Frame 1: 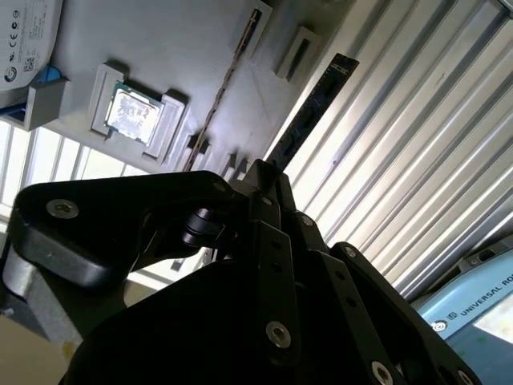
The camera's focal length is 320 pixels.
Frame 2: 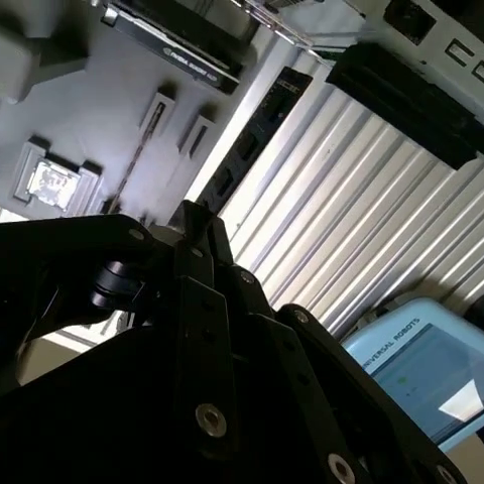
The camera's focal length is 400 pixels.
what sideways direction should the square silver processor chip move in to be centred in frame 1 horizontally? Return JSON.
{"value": "right"}
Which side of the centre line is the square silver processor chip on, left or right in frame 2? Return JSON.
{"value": "left"}
